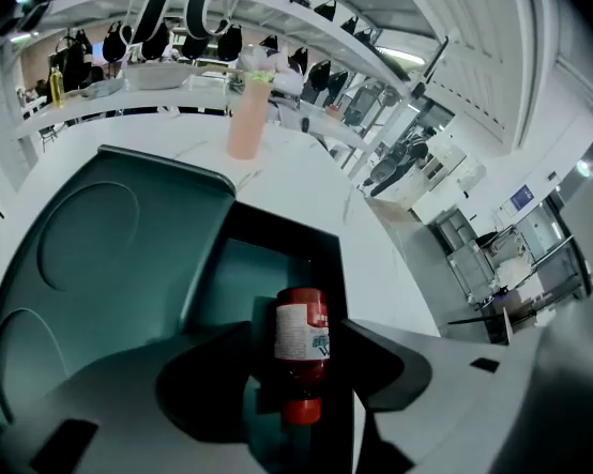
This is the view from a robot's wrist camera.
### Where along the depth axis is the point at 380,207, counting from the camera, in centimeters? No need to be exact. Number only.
258

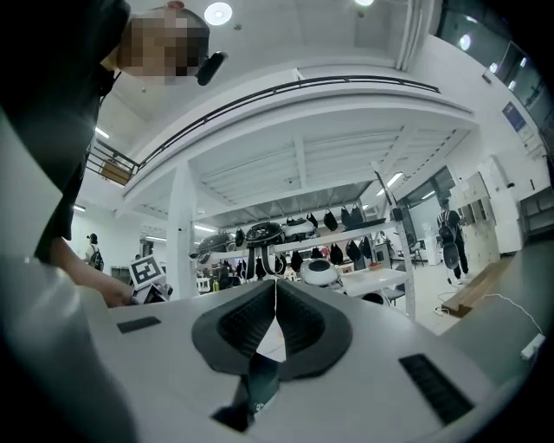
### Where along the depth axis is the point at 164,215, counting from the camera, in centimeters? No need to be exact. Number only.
325

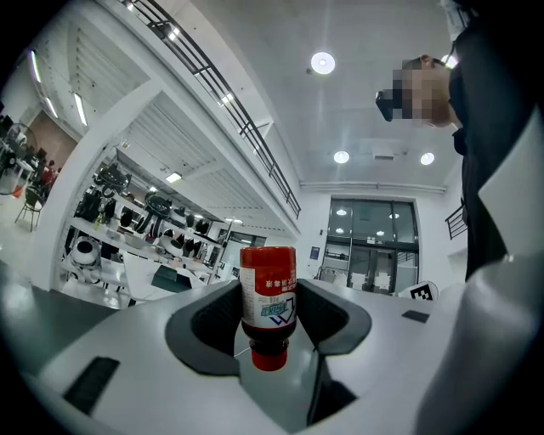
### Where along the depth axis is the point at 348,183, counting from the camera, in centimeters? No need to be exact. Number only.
436

